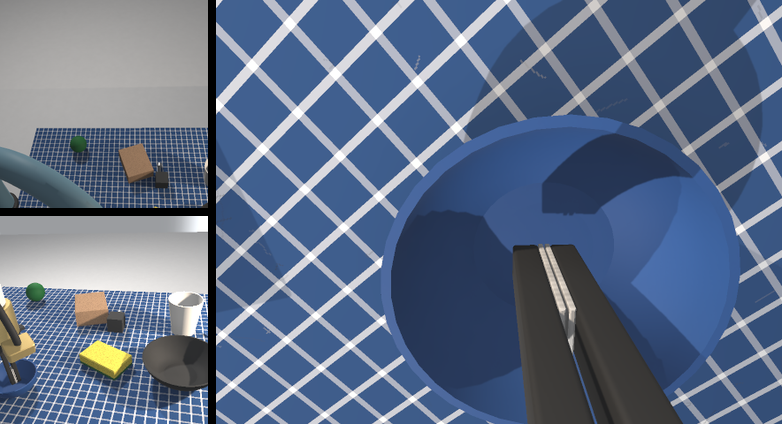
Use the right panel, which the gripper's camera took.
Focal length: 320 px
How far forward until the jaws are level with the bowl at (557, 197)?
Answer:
1.7 cm.
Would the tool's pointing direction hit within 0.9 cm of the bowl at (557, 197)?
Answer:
No.
